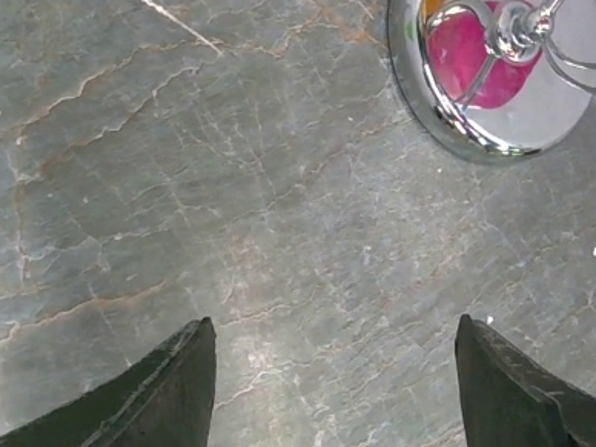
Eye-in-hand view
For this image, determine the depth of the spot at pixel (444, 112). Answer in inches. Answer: 14.4
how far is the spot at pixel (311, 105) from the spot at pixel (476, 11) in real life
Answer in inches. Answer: 4.3
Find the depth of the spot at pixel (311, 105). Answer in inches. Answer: 13.9
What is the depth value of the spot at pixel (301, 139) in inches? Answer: 13.8
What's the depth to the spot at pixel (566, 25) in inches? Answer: 15.3
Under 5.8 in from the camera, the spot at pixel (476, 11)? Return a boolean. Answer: false
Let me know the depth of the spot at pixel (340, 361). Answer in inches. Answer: 14.1
